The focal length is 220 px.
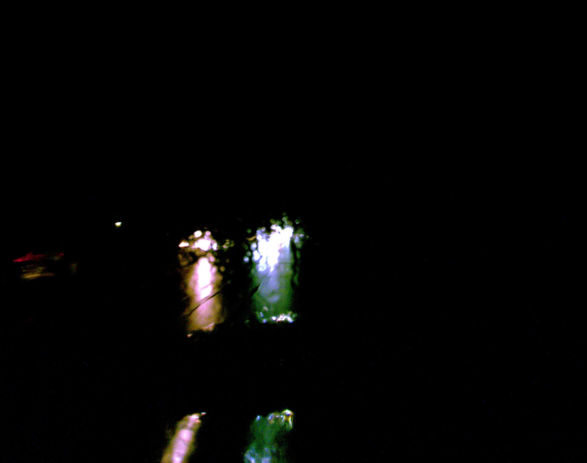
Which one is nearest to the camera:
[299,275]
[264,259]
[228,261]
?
[299,275]

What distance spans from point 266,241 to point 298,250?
31.7 ft

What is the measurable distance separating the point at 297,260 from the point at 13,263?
9.82m

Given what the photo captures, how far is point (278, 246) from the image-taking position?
25.2 m

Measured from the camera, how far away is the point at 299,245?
1030 inches

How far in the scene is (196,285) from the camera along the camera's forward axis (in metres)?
6.70

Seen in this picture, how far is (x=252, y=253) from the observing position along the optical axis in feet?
56.7

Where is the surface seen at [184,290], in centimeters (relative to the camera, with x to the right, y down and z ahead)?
(-292, 157, 601)

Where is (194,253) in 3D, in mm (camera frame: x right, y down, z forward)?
(-6801, 1498, 15349)

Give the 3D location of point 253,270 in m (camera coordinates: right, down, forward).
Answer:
(-1.65, 1.60, 9.14)

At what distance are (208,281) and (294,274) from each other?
297 centimetres

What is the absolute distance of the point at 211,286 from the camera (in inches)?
260

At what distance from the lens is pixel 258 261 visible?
12092mm

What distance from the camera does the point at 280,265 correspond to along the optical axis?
1039 cm

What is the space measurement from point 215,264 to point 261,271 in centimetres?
321

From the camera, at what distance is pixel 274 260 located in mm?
12741

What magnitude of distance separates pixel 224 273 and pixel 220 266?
6.42ft

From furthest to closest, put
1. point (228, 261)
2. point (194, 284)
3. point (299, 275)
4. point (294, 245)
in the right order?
point (294, 245) → point (228, 261) → point (299, 275) → point (194, 284)

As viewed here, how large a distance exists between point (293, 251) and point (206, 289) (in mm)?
11686

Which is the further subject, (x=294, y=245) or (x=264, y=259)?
(x=294, y=245)

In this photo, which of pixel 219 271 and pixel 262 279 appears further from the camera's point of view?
pixel 219 271

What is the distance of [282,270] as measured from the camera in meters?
9.03

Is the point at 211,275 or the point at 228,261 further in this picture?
the point at 228,261
